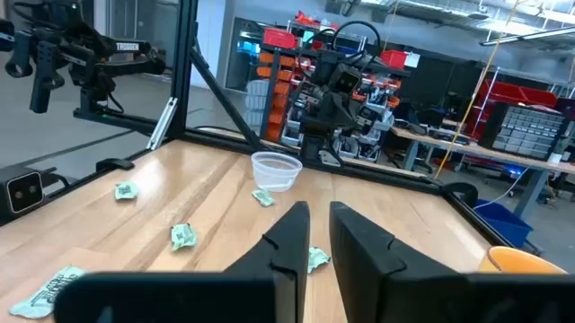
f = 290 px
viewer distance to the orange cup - 30.5 cm
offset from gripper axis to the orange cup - right by 22.1 cm and down by 14.8 cm
